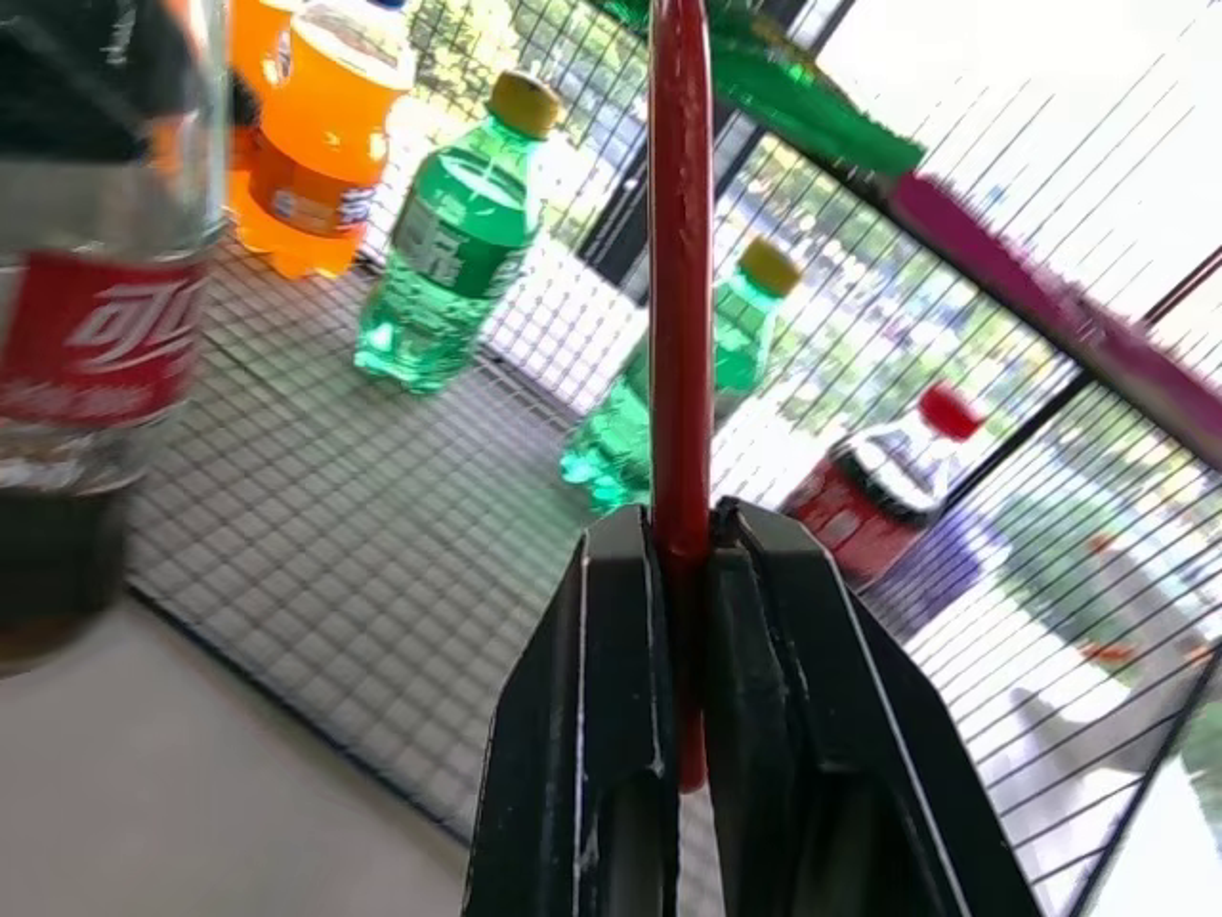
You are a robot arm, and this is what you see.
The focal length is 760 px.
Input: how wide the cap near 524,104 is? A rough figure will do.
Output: 3 cm.
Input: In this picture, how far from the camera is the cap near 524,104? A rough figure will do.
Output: 31 cm.
